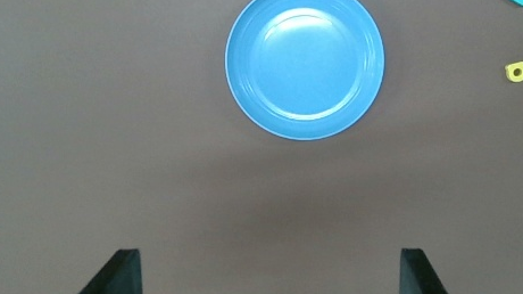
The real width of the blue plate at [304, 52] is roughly 198 millimetres.
